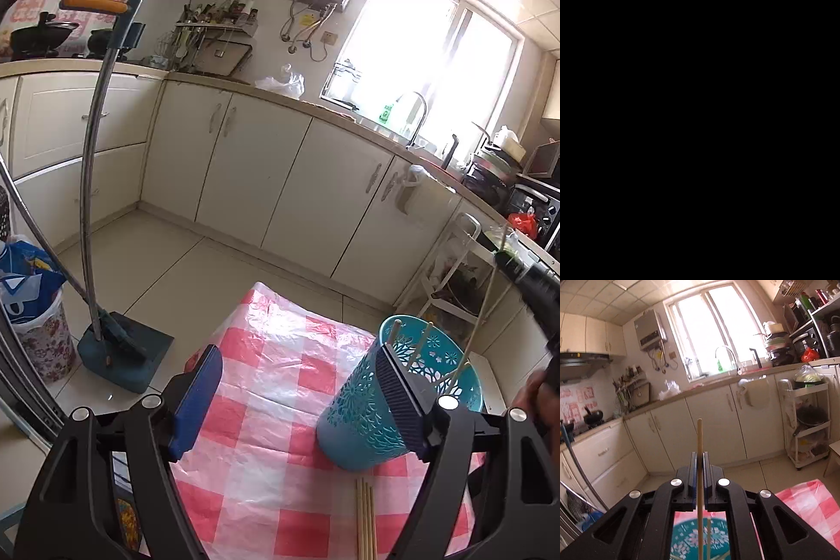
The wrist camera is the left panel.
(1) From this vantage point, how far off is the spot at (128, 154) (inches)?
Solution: 39.5
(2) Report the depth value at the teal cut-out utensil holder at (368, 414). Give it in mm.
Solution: 201
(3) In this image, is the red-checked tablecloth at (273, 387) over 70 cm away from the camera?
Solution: No.
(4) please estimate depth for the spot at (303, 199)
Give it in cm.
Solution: 112.6
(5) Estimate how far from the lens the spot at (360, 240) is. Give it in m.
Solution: 1.167
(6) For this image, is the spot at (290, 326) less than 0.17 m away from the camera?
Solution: No.
